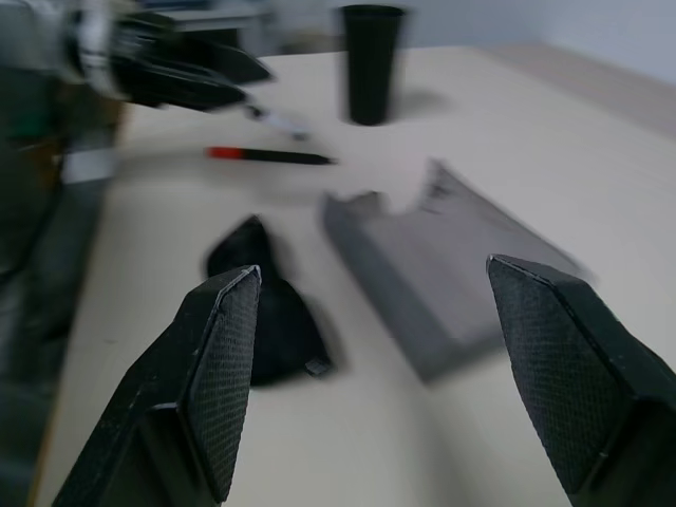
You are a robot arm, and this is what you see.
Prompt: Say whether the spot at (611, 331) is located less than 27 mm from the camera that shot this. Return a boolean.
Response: false

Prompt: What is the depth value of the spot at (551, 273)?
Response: around 79 mm

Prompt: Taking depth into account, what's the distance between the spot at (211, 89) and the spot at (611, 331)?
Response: around 282 mm

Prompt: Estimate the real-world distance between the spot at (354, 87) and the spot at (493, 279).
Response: around 406 mm

